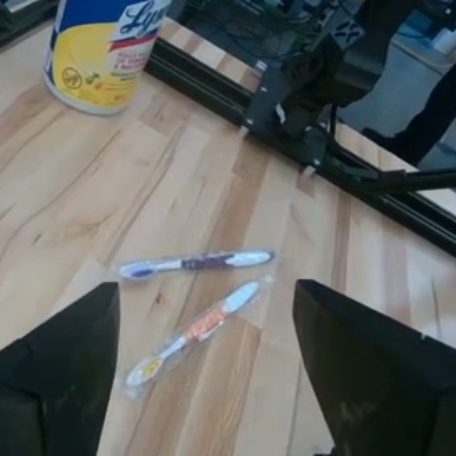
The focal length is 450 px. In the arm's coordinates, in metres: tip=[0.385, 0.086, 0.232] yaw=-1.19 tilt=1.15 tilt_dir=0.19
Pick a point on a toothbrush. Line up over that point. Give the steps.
Toothbrush: at (138, 270)
Spot straight below the gripper: below the image
Offset right in the image ≈ 0.054 m
Offset up in the image ≈ 0.182 m
Image right, in the arm's axes = (cos(yaw), sin(yaw)) = (cos(-1.19), sin(-1.19)) = (0.372, -0.928)
Image up, in the arm's axes = (-sin(yaw), cos(yaw)) = (0.928, 0.372)
Move = offset right × image right + offset up × image up = 0.054 × (0.372, -0.928) + 0.182 × (0.928, 0.372) = (0.189, 0.018) m
Goal = tip + move = (0.385, 0.086) + (0.189, 0.018) = (0.574, 0.104) m
Length of the move = √(0.189² + 0.018²) = 0.190 m
Lined up before moving (within 0.02 m)? 0.190 ≥ 0.02, so no
